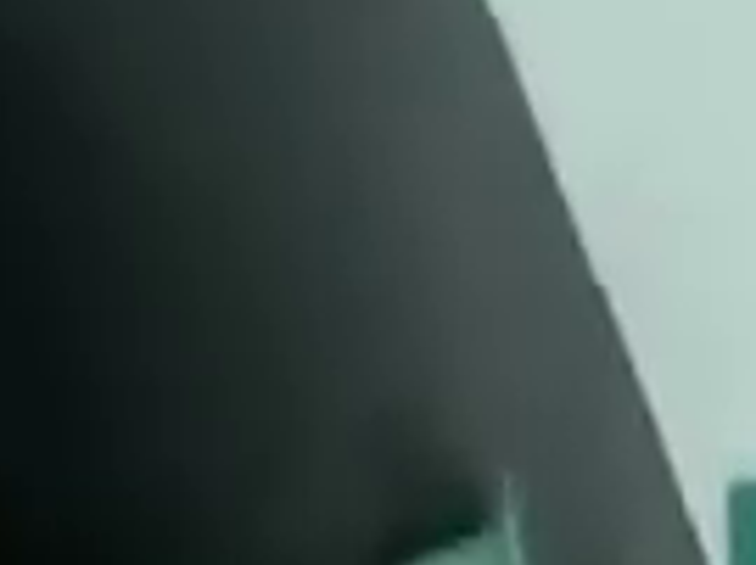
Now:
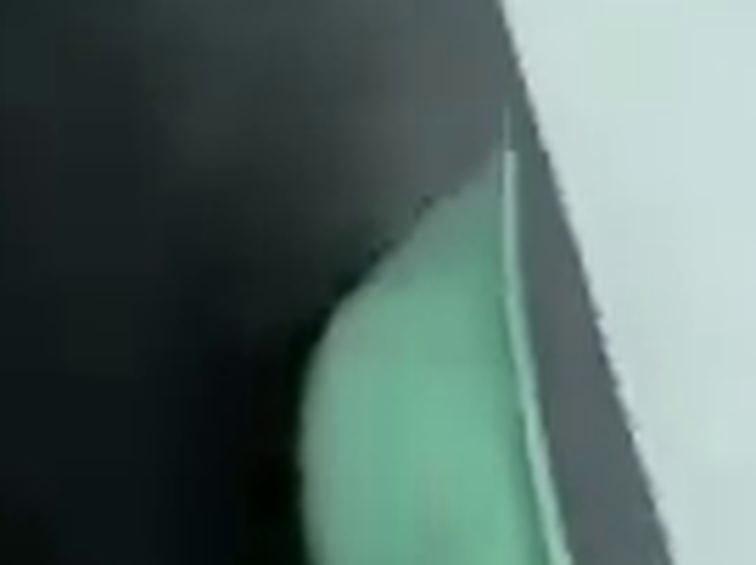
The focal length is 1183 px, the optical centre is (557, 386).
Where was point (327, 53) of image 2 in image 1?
out of view
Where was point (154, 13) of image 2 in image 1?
out of view
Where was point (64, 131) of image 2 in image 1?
out of view
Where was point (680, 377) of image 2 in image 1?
[676, 316]
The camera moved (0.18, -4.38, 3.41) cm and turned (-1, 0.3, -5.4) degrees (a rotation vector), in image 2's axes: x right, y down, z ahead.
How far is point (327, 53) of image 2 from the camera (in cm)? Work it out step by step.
In image 1: out of view, so can't triangulate
Depth by eye ≈ 25.2 cm
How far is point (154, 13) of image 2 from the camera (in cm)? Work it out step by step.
In image 1: out of view, so can't triangulate
Depth by eye ≈ 16.9 cm
